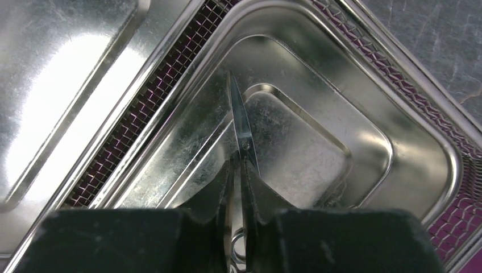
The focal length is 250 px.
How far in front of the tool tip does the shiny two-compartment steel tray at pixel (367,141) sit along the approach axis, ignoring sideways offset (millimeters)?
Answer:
23 millimeters
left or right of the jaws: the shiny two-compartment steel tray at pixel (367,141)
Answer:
right
